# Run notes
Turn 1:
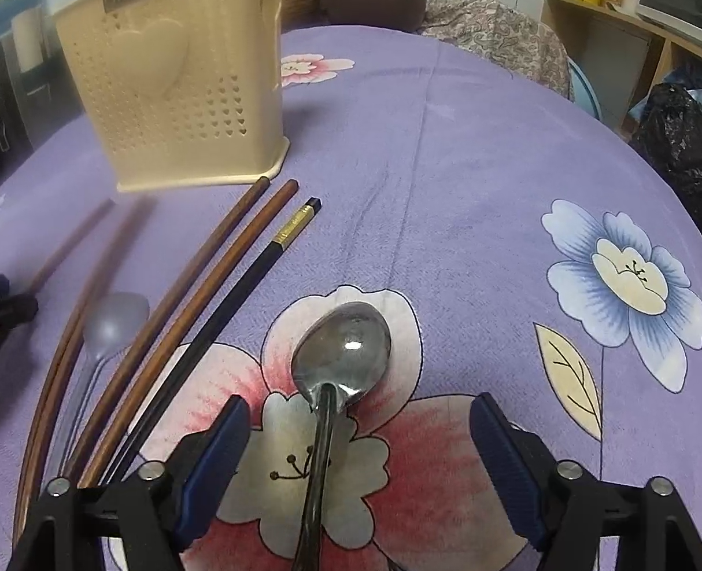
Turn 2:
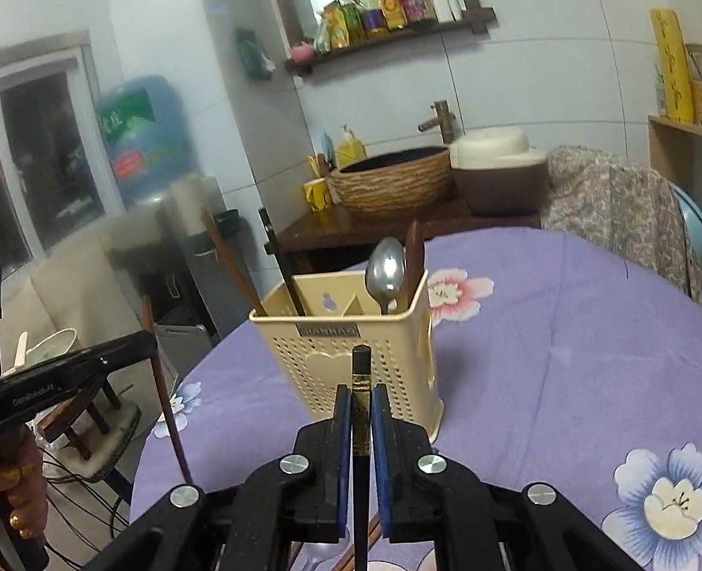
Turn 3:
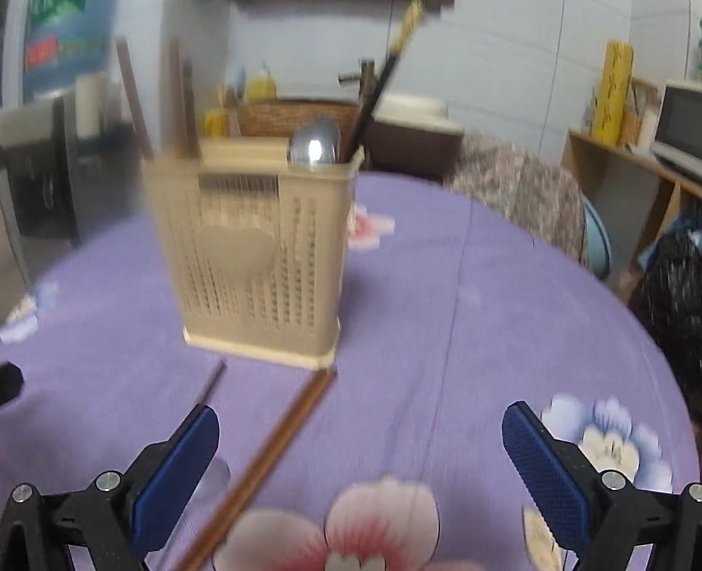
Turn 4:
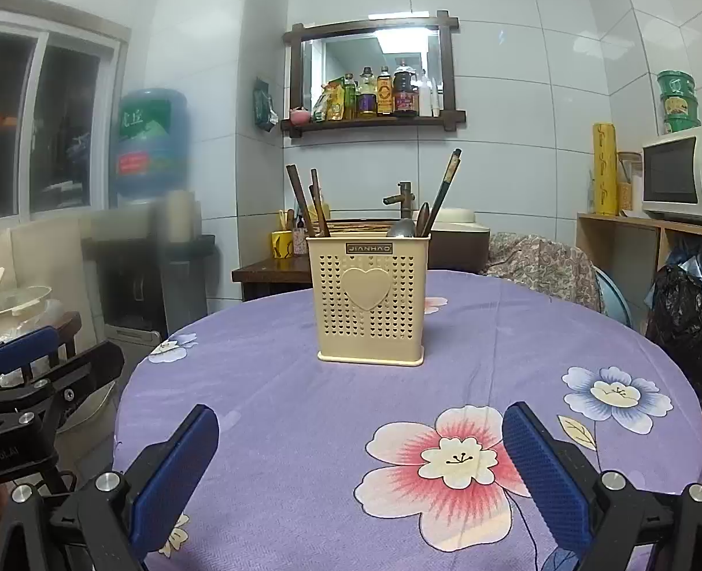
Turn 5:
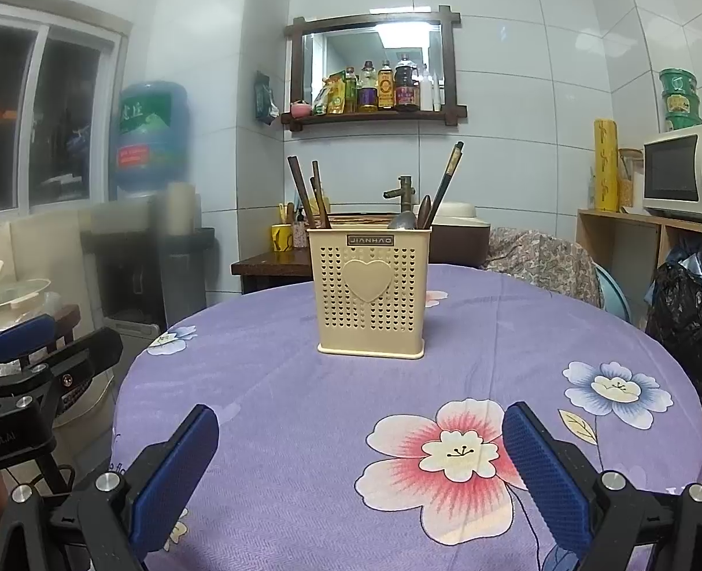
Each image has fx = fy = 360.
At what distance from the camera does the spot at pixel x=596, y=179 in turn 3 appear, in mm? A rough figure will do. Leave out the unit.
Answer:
1078
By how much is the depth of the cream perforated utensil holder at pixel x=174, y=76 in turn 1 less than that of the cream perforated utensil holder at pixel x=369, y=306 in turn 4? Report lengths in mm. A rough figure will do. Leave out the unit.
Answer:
253
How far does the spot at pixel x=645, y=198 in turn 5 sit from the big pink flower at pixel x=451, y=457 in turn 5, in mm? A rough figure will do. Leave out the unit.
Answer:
1154
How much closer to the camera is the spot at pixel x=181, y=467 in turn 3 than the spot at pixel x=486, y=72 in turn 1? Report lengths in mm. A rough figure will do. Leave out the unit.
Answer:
320
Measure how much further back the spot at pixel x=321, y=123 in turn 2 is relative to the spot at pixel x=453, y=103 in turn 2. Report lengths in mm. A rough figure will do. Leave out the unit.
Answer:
211
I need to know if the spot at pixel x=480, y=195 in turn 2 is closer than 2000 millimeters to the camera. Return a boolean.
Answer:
True
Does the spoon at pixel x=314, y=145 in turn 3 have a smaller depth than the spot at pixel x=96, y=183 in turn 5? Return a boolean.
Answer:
True
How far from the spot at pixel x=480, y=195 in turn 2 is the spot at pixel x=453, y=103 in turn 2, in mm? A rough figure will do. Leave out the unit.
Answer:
527
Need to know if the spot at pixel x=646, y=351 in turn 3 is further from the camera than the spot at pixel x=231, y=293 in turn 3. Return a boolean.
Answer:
True
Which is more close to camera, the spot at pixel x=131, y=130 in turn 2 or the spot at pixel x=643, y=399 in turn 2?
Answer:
spot at pixel x=643, y=399 in turn 2
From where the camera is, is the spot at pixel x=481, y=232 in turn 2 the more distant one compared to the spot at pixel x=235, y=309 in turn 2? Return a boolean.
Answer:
False
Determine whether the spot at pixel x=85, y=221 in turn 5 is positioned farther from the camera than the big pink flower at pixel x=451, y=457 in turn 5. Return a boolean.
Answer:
True
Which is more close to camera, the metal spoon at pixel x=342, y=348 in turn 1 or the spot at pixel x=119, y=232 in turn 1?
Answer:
metal spoon at pixel x=342, y=348 in turn 1
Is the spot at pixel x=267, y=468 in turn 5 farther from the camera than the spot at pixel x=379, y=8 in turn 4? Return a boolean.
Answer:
False
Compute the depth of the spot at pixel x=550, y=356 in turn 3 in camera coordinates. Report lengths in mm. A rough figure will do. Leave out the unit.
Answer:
295
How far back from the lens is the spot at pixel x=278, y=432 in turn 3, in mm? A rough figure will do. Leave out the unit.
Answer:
216
